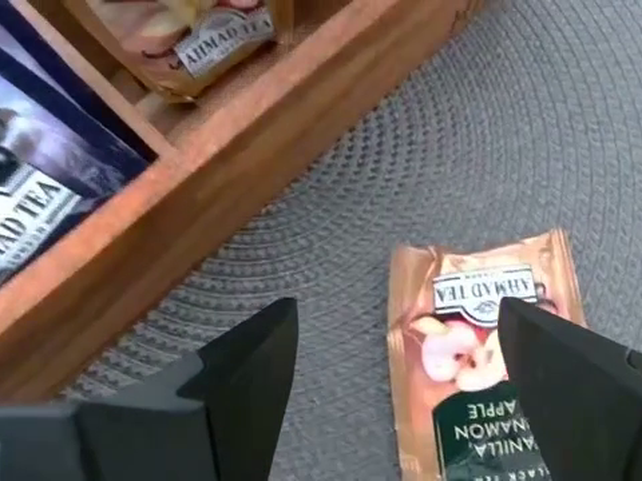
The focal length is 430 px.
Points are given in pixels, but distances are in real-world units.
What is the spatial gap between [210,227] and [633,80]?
0.565 feet

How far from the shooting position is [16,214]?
4.00 inches

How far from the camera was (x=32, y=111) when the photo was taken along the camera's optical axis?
10.0cm

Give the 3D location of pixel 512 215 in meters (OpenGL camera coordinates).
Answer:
(0.069, 0.009, -0.150)

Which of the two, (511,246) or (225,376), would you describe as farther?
(511,246)

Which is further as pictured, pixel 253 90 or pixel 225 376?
pixel 253 90

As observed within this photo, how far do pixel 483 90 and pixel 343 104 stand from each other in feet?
0.202

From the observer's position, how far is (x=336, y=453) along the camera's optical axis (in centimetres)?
13.1

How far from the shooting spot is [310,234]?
0.497 feet

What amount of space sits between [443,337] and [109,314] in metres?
0.099

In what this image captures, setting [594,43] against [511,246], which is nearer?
[511,246]

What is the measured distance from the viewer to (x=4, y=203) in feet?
0.329

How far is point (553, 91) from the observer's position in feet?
0.535

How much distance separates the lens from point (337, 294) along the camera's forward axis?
145 millimetres

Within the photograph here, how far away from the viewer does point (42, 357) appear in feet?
0.389

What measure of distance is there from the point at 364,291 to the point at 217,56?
0.092 metres

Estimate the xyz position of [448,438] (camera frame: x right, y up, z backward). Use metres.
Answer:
(0.039, -0.060, -0.128)

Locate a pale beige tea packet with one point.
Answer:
(482,350)
